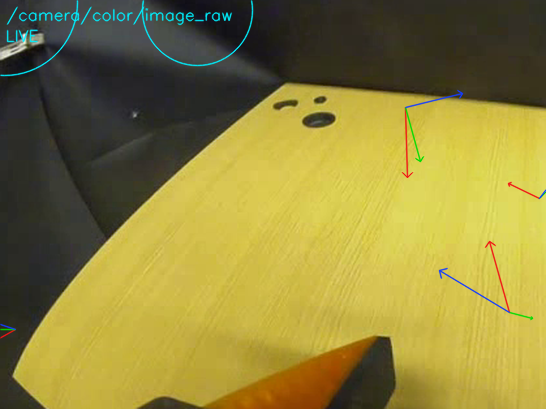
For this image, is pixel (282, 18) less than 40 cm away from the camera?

no

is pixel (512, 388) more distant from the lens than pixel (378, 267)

no

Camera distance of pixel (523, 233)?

38.0 cm

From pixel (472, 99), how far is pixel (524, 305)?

43.8 cm

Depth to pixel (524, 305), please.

31.0 cm

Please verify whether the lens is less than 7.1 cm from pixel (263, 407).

no

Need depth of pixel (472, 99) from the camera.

60.4 cm

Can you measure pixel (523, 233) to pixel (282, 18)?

53.0 cm

